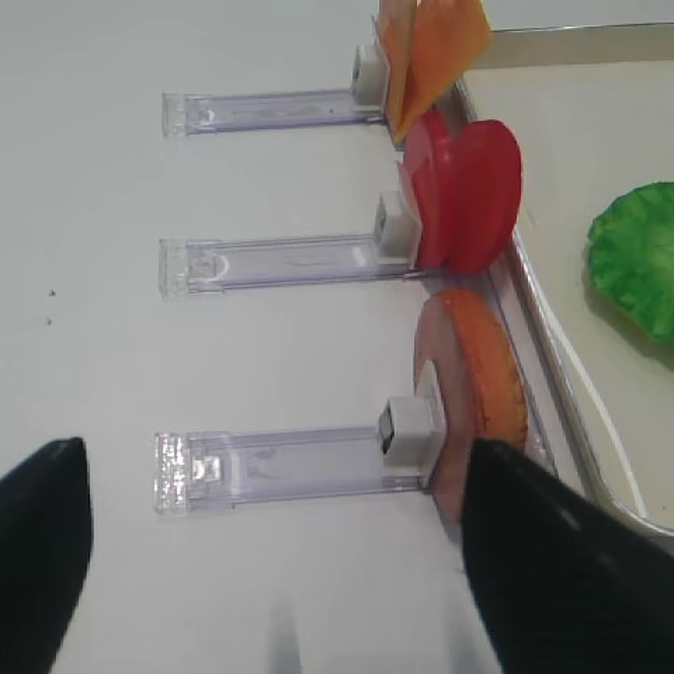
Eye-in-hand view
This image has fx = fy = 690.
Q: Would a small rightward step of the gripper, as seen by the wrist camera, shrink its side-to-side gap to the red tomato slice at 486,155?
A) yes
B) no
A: A
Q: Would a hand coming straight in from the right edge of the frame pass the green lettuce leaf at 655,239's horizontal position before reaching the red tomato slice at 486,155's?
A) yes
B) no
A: A
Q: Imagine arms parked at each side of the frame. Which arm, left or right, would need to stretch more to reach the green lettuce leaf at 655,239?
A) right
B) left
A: B
